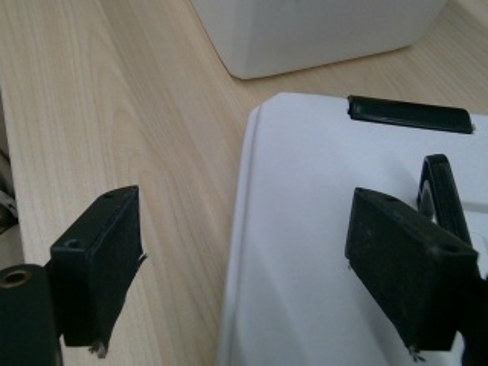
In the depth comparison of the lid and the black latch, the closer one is the lid.
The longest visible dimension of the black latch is 2.6 in.
